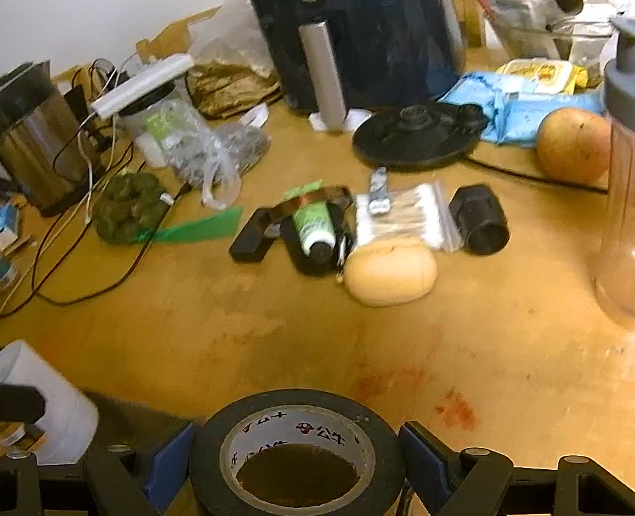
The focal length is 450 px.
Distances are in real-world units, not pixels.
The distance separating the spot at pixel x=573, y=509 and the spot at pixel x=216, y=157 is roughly 56.2 centimeters.
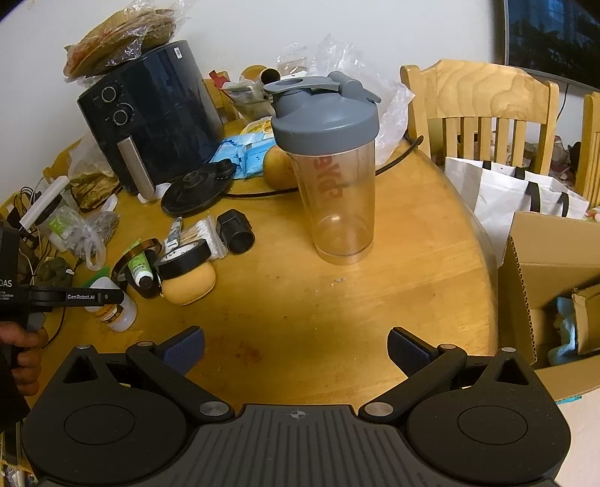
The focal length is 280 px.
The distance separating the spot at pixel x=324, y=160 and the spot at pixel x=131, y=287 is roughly 34.7 centimeters.
